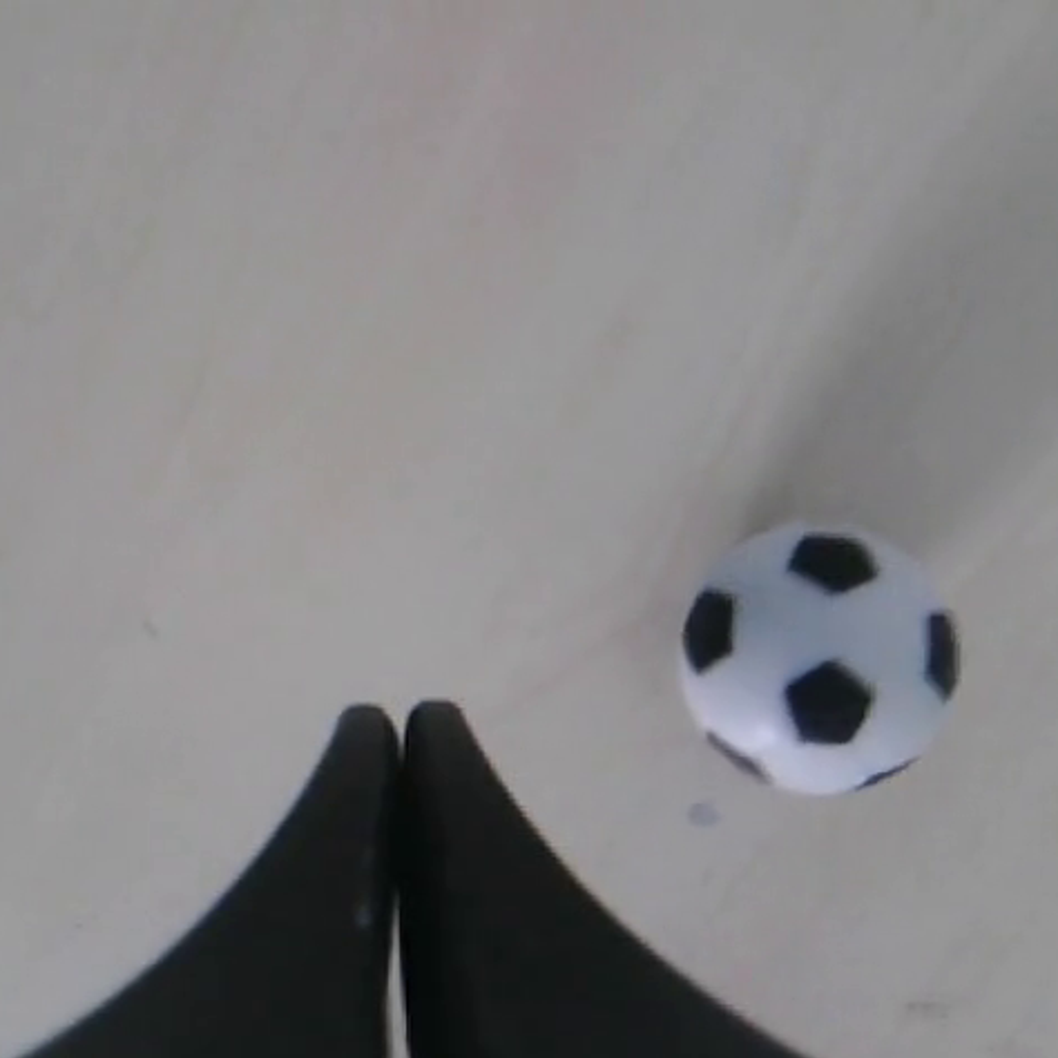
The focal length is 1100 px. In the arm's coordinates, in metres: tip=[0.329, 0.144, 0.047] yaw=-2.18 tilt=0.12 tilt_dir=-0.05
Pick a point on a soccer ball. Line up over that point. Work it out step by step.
Soccer ball: pixel (818, 637)
Spot straight below the gripper: (424, 604)
Gap right in the image ≈ 0.049 m
Gap up in the image ≈ 0.012 m (measured in the arm's xy plane; from this camera angle, the point appears below the landing spot)
Image right, in the arm's axes = (cos(yaw), sin(yaw)) = (cos(-2.18), sin(-2.18)) = (-0.572, -0.820)
Image up, in the arm's axes = (-sin(yaw), cos(yaw)) = (0.820, -0.572)
Move = gap right · image right + gap up · image up = 0.049 · (-0.572, -0.820) + 0.012 · (0.820, -0.572) = (-0.018, -0.047) m
Target = tip + move = (0.329, 0.144) + (-0.018, -0.047) = (0.311, 0.097) m
Length of the move = √((-0.018)² + (-0.047)²) = 0.050 m
Lined up to begin with (within 0.02 m)? 0.050 ≥ 0.02, so no
